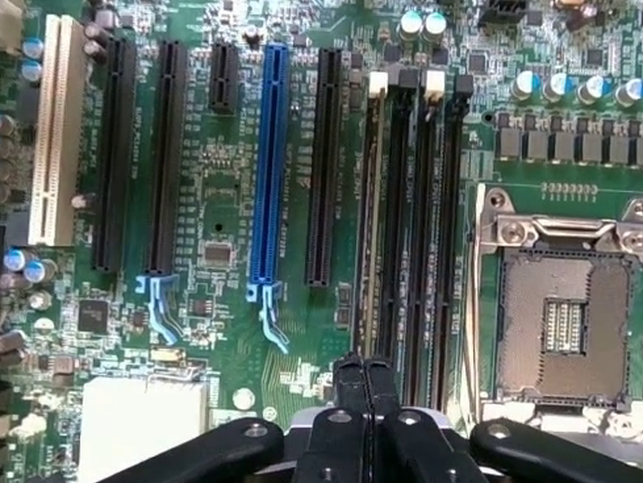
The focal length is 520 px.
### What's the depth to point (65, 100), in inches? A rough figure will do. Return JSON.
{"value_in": 7}

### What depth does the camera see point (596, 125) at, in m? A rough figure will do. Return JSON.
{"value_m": 0.20}

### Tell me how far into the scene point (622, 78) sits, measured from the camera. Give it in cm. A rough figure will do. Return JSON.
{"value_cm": 20}

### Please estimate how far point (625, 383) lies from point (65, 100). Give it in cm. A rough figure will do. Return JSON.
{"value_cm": 24}

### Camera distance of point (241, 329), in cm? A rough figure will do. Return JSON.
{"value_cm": 20}

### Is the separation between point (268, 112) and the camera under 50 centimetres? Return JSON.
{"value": true}

